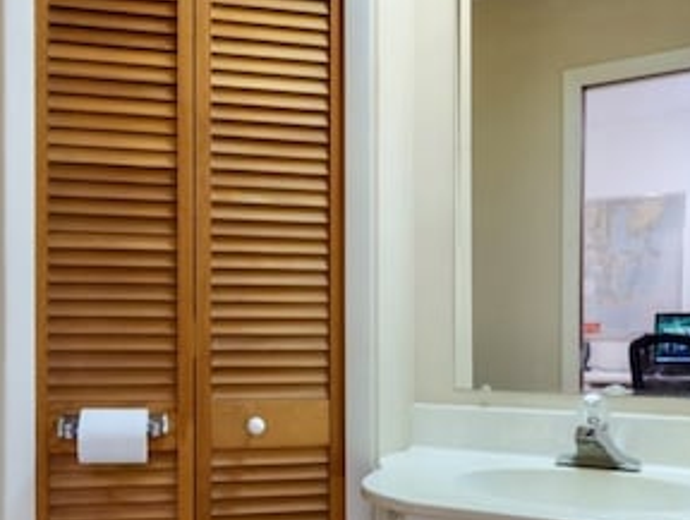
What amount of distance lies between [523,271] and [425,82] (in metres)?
0.52

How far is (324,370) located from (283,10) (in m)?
0.74

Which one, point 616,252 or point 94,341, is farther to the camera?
point 616,252

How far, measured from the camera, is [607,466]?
1.54 m

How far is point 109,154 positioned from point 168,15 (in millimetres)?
301

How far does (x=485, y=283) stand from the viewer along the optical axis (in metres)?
1.84

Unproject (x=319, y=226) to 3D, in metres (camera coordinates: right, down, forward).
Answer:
(-0.06, -0.07, 1.60)

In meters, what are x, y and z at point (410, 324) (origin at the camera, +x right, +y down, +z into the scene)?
(0.15, 0.16, 1.85)

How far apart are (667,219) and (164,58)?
1.08 metres

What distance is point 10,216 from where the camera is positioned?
4.59 feet

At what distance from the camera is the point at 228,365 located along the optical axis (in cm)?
152

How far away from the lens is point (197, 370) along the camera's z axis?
4.90ft

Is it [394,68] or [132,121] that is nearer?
[132,121]

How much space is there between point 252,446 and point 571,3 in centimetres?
119

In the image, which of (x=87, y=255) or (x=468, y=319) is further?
(x=468, y=319)

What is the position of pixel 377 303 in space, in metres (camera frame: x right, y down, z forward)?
(0.06, 0.09, 1.61)

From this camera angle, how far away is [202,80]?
5.06ft

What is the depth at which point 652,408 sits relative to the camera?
163cm

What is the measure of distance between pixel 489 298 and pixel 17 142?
107 cm

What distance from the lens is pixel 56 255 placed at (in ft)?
4.72

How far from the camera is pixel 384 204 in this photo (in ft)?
5.57
